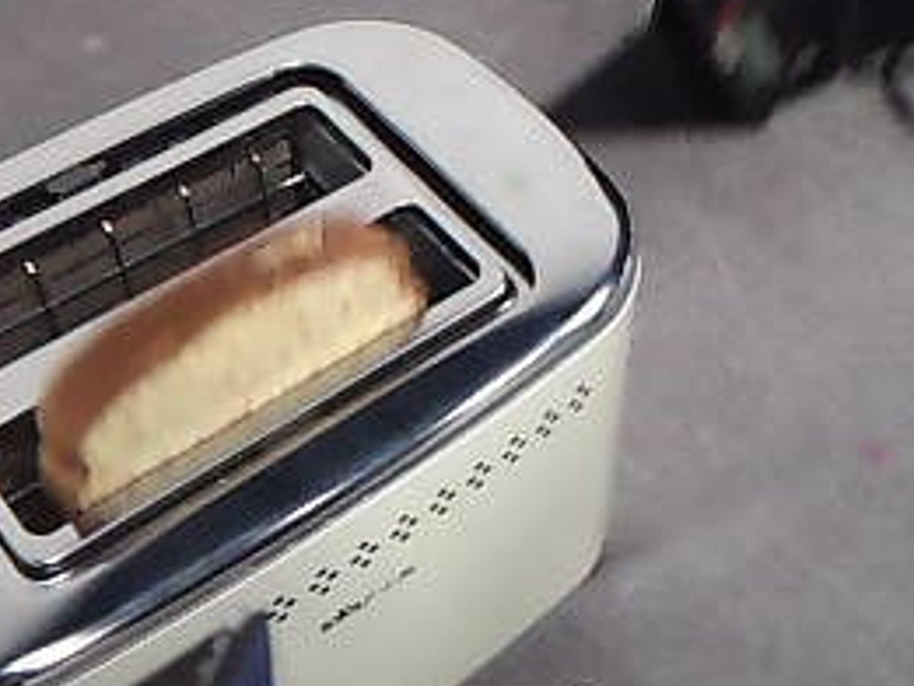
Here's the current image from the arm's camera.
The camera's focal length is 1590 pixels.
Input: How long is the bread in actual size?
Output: Roughly 0.109 m.
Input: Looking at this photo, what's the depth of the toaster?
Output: Roughly 0.434 m.
